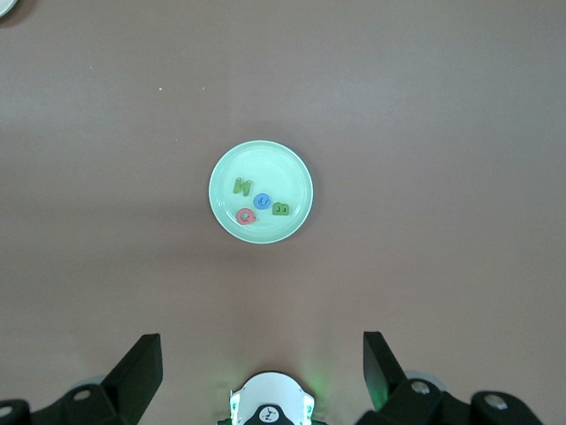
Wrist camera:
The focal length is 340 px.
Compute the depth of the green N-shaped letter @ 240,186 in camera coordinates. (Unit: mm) 673 mm.
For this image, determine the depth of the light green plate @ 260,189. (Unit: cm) 67.4 cm.
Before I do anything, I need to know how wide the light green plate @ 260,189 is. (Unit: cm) 19.8 cm.
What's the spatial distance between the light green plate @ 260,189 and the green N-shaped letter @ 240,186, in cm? 3.9 cm.
